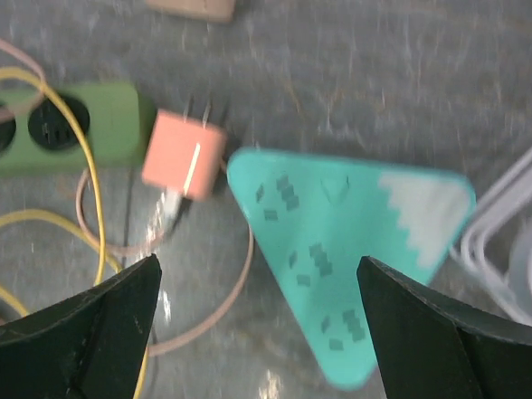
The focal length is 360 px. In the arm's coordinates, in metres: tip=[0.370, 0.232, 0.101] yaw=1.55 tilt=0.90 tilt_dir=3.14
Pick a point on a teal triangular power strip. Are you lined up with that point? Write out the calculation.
Teal triangular power strip: pixel (320, 213)
Spot straight below the gripper: (262, 257)
Offset right in the image ~ 0.032 m
Offset up in the image ~ 0.025 m
Image right, in the arm's axes = (cos(yaw), sin(yaw)) = (cos(1.55), sin(1.55)) = (0.021, 1.000)
Image up, in the arm's axes = (-sin(yaw), cos(yaw)) = (-1.000, 0.021)
Move = offset right * image right + offset up * image up = 0.032 * (0.021, 1.000) + 0.025 * (-1.000, 0.021) = (-0.024, 0.033) m
Goal = tip + move = (0.370, 0.232) + (-0.024, 0.033) = (0.346, 0.265) m
Length of the move = sqrt((-0.024)**2 + 0.033**2) = 0.041 m
Lined up (within 0.02 m)? 0.041 >= 0.02, so no
